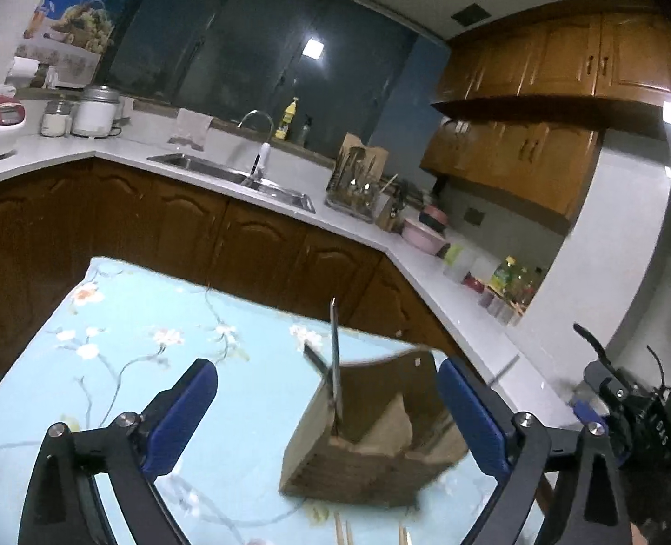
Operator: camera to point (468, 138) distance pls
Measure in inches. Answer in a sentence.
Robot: The distance from the camera to point (468, 138) is 52.1 in.
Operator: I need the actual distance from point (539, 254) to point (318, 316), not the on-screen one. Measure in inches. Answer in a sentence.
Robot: The 3D distance between point (539, 254) and point (318, 316) comes to 43.0 in.
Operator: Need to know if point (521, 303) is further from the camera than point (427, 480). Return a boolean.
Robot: true
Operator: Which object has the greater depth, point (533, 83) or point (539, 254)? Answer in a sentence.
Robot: Of point (533, 83) and point (539, 254), the more remote from the camera is point (539, 254).
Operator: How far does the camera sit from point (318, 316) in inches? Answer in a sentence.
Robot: The estimated depth of point (318, 316) from the camera is 54.1 in.
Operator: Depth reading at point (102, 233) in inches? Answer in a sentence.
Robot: Point (102, 233) sits 39.4 in from the camera.
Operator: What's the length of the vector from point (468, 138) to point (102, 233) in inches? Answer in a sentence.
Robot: Measured in 3D, the distance from point (468, 138) to point (102, 233) is 75.0 in.
